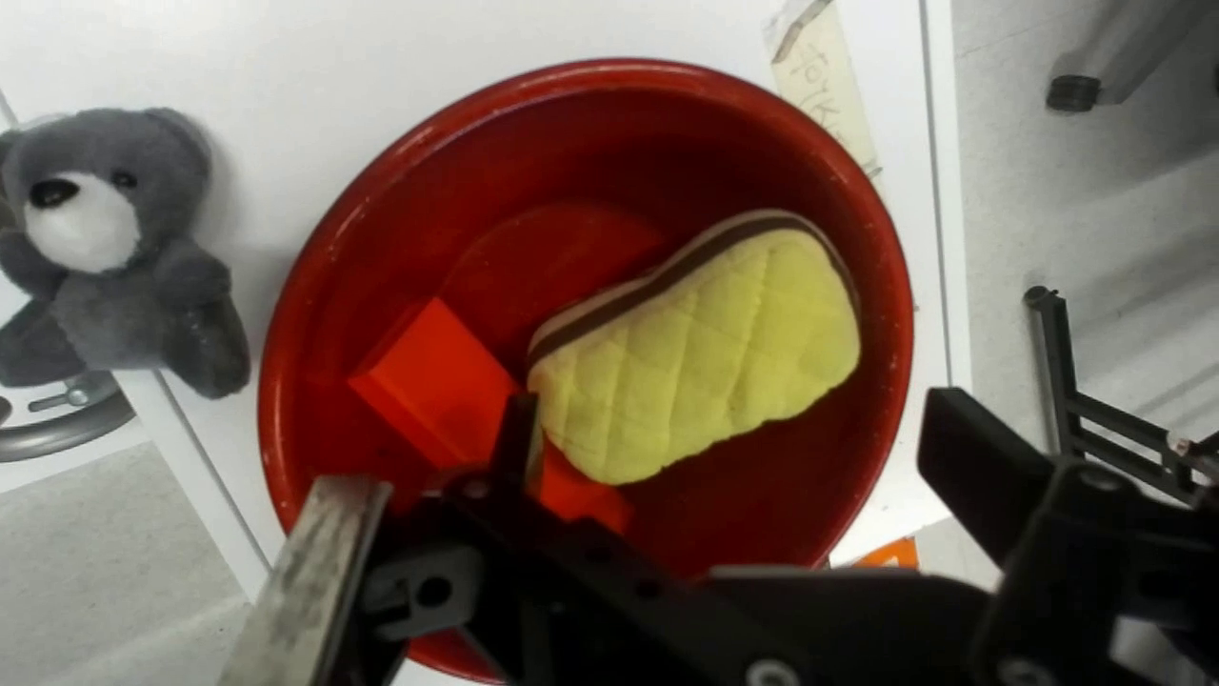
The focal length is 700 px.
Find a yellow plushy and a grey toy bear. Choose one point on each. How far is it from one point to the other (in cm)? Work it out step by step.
Yellow plushy: pixel (700, 353), depth ≈ 16.5 cm
Grey toy bear: pixel (123, 248), depth ≈ 14.1 cm
Difference in the image plane ≈ 12.2 cm
Depth difference = 16.5 − 14.1 = 2.4 cm
Distance = √(difference in the image plane² + depth difference²) = √(12.2² + 2.4²) = 12.4 cm
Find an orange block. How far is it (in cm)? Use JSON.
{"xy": [443, 380], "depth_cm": 17.6}
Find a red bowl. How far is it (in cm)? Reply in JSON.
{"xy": [571, 238], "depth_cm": 20.5}
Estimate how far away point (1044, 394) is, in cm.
144.0
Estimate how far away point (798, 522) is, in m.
0.20
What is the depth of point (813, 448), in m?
0.20
